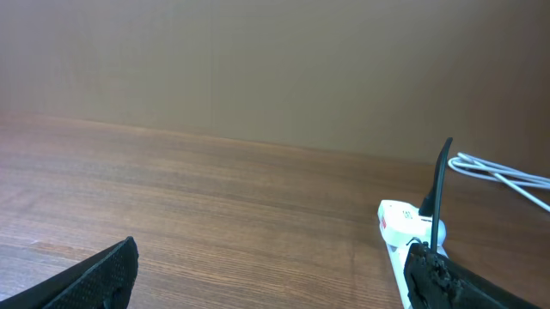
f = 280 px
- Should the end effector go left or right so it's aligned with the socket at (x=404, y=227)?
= right
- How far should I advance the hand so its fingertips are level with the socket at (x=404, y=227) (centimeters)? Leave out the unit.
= 18.8
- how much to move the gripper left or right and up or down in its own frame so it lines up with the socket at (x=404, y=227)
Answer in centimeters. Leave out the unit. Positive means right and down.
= (15.2, 14.1)
